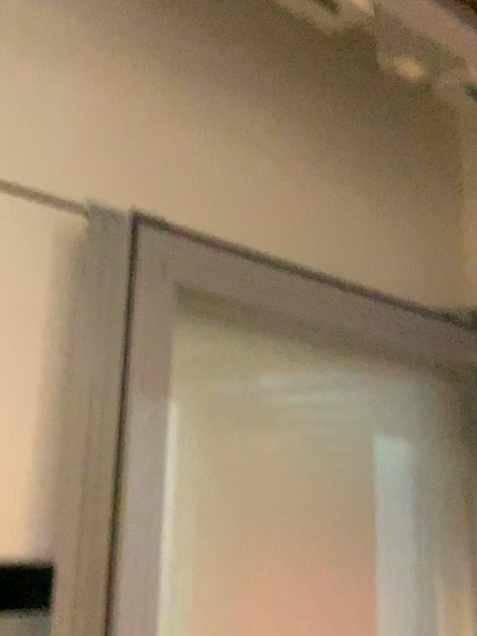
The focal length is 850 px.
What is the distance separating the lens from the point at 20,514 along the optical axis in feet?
3.33

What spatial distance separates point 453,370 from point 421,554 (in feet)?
1.18

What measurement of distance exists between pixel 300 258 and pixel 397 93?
1.69 ft

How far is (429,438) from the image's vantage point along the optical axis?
5.29ft

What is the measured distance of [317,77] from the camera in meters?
1.50

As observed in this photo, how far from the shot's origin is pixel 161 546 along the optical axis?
1.14 meters

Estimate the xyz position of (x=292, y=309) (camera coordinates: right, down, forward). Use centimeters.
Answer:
(8, -1, 132)

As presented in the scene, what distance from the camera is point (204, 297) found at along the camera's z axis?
4.04 ft

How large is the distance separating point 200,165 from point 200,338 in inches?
10.3

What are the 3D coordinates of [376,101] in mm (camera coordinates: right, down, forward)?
(270, -420, 1637)

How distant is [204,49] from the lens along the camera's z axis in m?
1.32

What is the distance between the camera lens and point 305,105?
148cm

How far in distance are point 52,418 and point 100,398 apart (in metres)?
0.17

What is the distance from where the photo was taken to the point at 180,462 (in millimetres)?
1176

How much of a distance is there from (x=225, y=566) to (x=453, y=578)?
1.74ft

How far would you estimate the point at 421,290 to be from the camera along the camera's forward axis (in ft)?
5.45

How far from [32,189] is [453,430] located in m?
0.98

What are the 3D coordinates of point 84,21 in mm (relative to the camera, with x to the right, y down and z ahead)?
(-215, -414, 1161)
